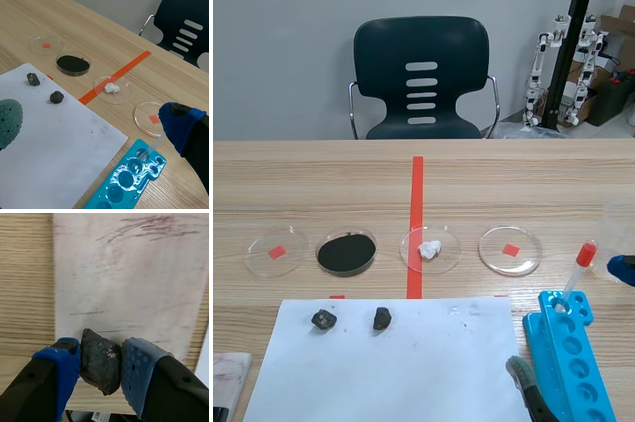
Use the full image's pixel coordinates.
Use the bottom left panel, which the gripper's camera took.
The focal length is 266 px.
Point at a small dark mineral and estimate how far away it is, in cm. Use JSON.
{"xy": [97, 357], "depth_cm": 14.4}
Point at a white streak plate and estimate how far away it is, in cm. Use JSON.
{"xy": [135, 280], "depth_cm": 10.8}
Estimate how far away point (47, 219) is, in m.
0.111
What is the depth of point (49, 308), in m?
0.130
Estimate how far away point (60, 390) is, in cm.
12.7
